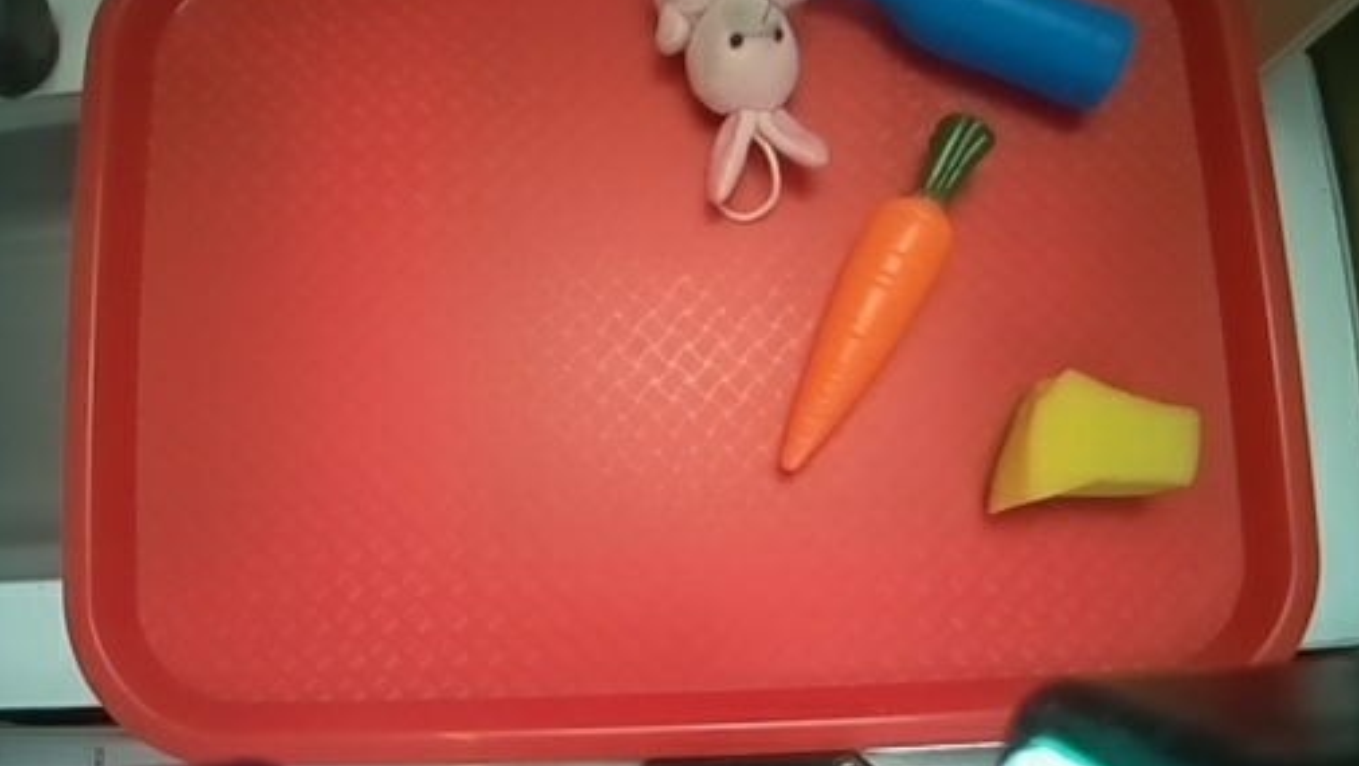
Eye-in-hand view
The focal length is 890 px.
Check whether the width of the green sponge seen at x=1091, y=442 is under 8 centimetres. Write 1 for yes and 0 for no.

1

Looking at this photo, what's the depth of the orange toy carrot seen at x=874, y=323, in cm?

26.7 centimetres

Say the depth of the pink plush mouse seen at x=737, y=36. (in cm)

26.3 centimetres

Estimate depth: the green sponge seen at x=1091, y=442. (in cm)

25.6 centimetres

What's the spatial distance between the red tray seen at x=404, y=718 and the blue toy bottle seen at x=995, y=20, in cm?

28.4 centimetres

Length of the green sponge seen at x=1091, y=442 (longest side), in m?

0.061 metres

